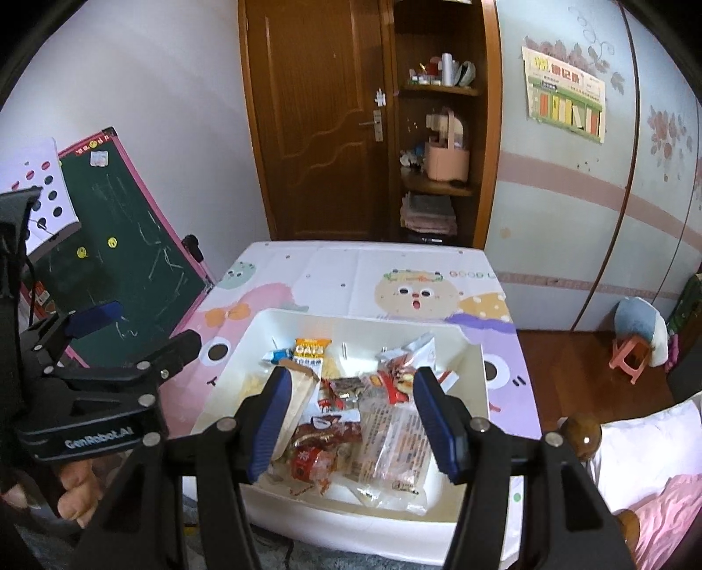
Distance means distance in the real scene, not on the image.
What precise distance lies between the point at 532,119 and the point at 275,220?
166.9cm

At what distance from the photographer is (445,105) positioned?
1060mm

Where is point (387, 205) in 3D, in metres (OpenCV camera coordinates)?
(0.225, -0.603, 1.601)

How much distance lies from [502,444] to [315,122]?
1.680m

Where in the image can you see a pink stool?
(630, 355)

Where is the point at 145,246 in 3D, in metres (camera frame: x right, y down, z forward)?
(-0.599, -0.163, 0.601)

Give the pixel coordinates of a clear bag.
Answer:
(392,438)

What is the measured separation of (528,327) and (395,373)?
1.293 m

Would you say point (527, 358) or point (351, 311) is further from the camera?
point (527, 358)

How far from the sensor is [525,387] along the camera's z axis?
0.334 meters

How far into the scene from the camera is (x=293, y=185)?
1606mm

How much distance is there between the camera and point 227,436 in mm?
71

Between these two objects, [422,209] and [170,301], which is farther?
[422,209]

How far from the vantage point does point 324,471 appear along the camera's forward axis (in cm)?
24.0

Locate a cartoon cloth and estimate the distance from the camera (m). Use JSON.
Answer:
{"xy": [351, 276], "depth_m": 0.584}

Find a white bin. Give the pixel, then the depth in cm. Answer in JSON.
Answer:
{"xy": [475, 386], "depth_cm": 28.4}

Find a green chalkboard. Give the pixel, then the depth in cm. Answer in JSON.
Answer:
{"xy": [131, 250], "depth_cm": 55.6}

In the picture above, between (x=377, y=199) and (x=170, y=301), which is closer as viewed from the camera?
(x=170, y=301)

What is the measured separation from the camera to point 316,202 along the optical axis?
1.664m

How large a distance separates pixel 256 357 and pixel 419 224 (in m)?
1.083

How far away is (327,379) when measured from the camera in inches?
12.79

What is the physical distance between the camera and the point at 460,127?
0.848 metres
